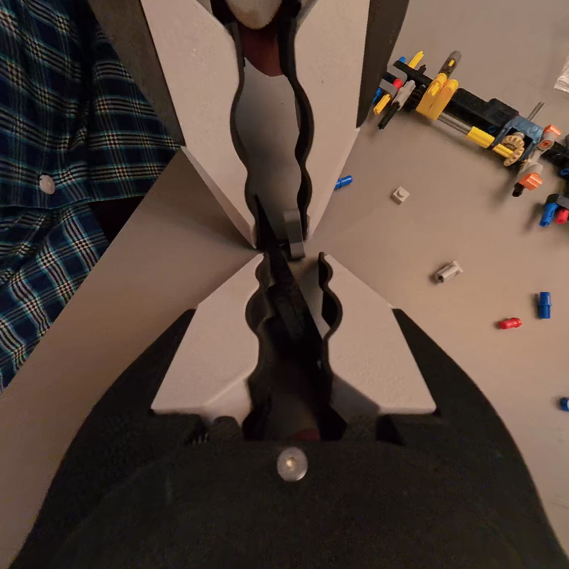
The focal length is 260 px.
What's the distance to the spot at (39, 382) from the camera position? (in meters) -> About 0.137 meters.
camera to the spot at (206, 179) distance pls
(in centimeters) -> About 11.6 centimeters.
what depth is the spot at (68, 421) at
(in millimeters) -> About 133 millimeters.
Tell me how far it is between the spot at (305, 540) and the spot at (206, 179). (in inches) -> About 4.7 inches.
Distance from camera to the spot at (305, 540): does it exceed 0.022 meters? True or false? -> True.
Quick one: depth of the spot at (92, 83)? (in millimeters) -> About 167 millimeters.
